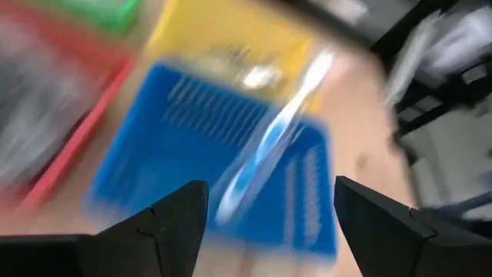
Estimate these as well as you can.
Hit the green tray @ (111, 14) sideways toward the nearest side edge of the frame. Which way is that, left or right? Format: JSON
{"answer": "left"}

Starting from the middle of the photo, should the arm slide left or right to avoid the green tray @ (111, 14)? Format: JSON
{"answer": "right"}

